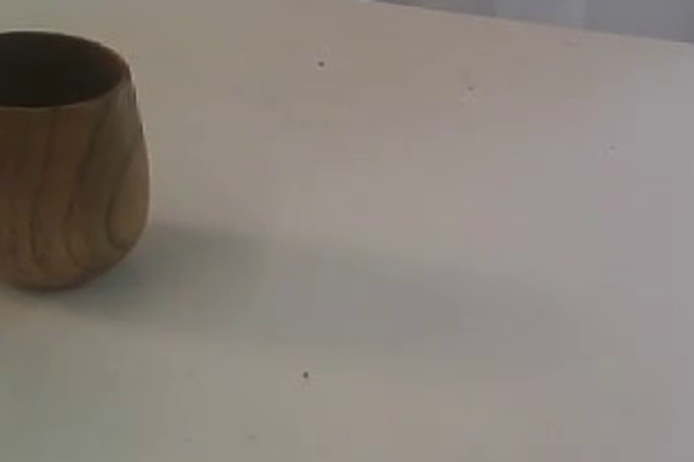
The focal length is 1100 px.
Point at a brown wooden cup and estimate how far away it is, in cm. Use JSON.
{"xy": [36, 132], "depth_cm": 36.9}
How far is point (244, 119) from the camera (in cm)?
56.4
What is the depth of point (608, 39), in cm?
72.0
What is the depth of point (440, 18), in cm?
71.2
